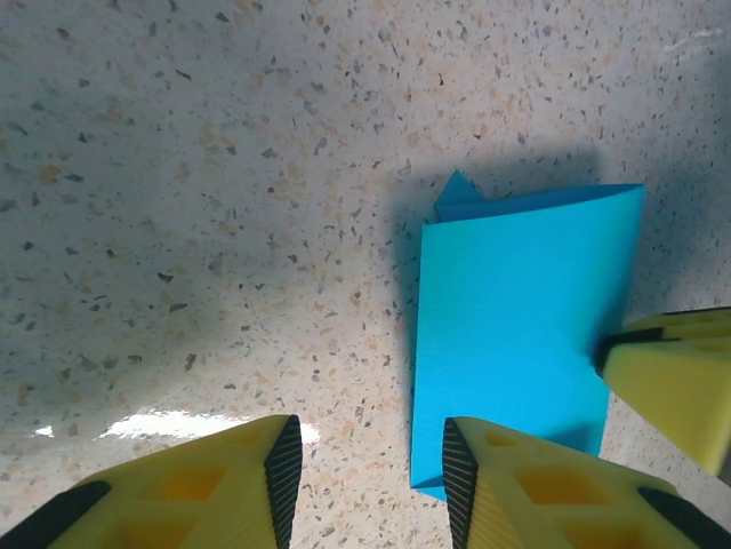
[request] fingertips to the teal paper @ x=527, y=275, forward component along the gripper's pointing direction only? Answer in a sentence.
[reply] The remaining forward travel before the fingers are even with the teal paper @ x=527, y=275 is 0.054 meters.
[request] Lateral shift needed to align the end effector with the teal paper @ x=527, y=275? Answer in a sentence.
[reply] The arm's lateral step to align the jaws with the teal paper @ x=527, y=275 is 0.047 meters to the right.
